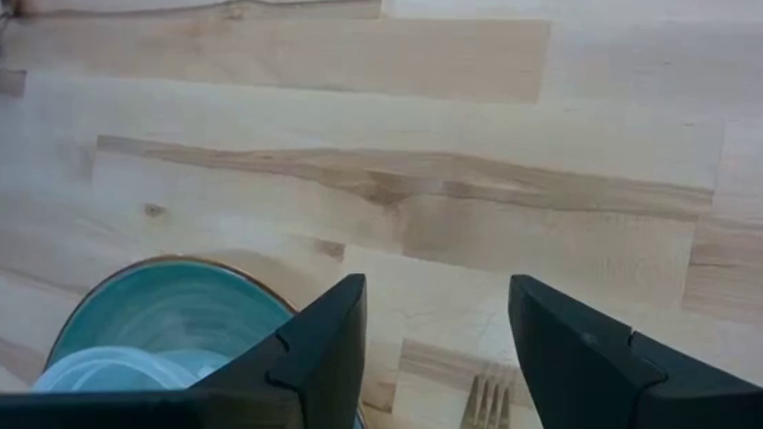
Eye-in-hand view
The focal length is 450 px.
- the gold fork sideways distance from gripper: right 31 mm
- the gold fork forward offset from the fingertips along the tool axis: 85 mm
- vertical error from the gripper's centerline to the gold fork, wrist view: down 118 mm
